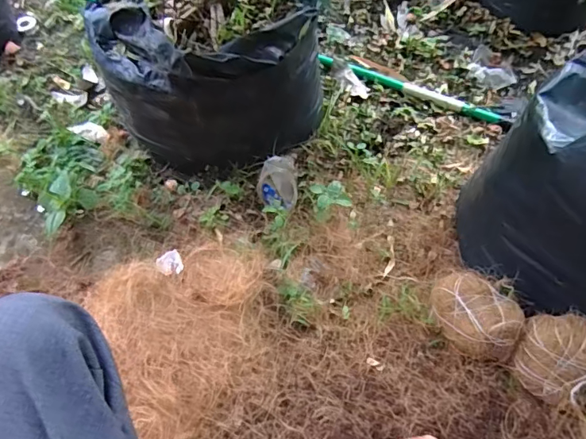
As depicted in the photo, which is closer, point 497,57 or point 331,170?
point 331,170

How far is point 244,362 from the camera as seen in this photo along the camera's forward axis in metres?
0.61

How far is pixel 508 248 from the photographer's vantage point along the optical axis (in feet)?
2.11

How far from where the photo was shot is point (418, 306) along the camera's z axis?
2.305ft

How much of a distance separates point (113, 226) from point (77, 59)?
0.51 metres

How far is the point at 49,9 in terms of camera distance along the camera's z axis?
1.18m

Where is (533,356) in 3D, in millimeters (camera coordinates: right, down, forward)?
(301, 172, 598)

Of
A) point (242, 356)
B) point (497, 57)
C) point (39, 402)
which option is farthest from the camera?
point (497, 57)

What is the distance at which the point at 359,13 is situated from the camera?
119.6 cm

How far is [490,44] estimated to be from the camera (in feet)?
3.72

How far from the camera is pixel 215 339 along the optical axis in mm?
620

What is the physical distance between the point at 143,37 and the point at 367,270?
0.48m

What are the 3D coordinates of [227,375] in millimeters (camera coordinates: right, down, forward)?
(-86, 203, 603)

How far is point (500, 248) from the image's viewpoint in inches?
25.87

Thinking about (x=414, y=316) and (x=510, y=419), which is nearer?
(x=510, y=419)

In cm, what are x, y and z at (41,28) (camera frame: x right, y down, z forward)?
(-62.7, -47.5, 113.9)

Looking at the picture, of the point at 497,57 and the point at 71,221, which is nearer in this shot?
the point at 71,221

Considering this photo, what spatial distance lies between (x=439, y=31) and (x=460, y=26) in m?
0.06

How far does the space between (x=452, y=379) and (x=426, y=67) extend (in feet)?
2.33

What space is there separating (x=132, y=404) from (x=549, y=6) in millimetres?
1178

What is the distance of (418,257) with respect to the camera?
29.92 inches

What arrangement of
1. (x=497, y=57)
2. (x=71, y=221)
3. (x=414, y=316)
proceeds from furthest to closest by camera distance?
1. (x=497, y=57)
2. (x=71, y=221)
3. (x=414, y=316)

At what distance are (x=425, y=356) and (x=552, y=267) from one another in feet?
0.67
